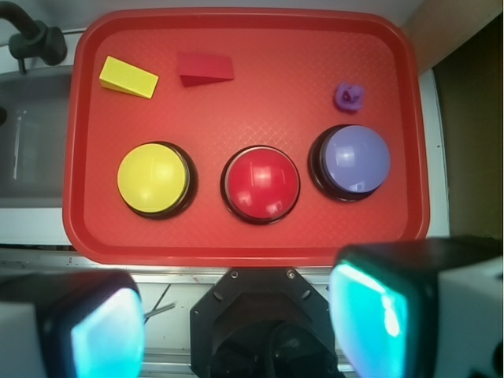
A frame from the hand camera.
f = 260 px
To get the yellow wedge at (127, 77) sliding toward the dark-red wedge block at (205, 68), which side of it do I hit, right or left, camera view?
left

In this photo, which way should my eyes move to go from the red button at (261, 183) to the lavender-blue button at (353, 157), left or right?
right

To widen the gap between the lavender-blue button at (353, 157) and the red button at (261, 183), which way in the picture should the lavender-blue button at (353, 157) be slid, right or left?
right

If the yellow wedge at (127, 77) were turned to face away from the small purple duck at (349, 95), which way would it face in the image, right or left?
left

